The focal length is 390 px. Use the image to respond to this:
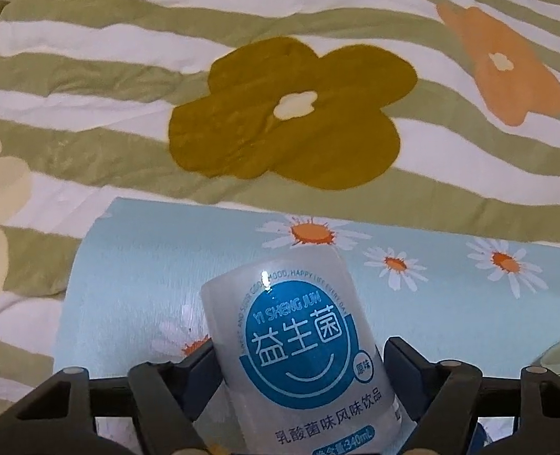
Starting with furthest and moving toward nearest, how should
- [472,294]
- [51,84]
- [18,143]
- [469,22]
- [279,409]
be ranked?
[469,22], [51,84], [18,143], [472,294], [279,409]

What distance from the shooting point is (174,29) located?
50.0 centimetres

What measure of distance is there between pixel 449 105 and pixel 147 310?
431 millimetres

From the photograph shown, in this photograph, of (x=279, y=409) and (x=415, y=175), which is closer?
(x=279, y=409)

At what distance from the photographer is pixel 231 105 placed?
0.46 metres

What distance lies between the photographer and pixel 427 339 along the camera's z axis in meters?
0.19

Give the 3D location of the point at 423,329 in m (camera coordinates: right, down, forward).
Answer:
(0.074, 0.052, 0.188)

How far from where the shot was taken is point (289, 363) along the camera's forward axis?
0.378 feet

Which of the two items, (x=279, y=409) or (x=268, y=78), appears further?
(x=268, y=78)

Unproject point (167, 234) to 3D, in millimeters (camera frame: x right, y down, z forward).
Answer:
(-61, 3, 205)

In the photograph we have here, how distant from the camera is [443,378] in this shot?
98 mm

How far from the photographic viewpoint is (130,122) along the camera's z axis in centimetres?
42.9

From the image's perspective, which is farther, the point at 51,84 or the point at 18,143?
the point at 51,84

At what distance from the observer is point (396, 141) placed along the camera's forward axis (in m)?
0.42

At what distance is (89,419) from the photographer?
6.9cm

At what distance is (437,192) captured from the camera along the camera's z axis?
16.09 inches

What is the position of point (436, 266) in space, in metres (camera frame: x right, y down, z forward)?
(0.090, 0.022, 0.214)

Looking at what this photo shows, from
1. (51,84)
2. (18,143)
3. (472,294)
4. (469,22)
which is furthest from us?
(469,22)

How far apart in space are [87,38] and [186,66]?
0.17 metres

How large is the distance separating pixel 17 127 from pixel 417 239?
48.3cm

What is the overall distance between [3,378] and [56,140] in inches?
10.85

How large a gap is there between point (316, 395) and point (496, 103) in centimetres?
56.8

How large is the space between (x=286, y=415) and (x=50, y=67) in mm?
558
